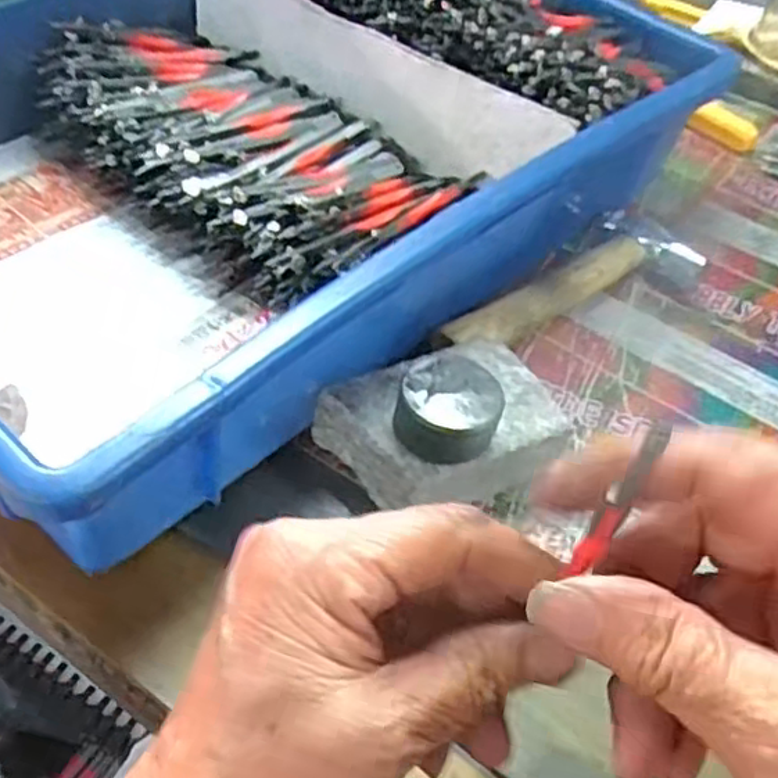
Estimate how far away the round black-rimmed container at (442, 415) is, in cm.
30.1
